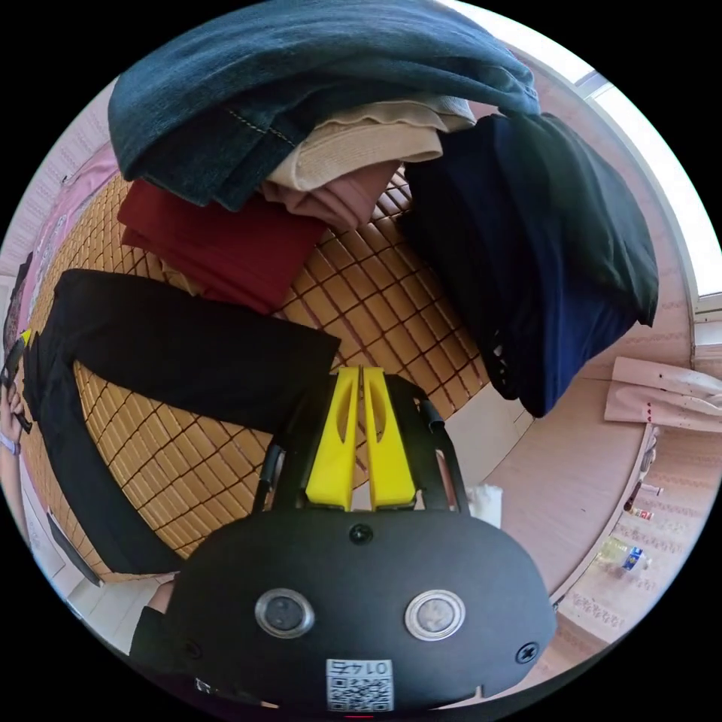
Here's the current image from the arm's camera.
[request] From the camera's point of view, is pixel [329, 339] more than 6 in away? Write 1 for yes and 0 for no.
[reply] 1
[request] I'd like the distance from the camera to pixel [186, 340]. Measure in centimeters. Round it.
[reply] ~17 cm
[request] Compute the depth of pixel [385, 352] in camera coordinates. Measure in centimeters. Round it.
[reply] ~22 cm
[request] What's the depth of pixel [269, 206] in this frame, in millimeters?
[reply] ~141 mm
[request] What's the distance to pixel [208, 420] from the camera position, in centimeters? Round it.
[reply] ~20 cm
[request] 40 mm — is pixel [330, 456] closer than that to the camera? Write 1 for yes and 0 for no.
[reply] 0
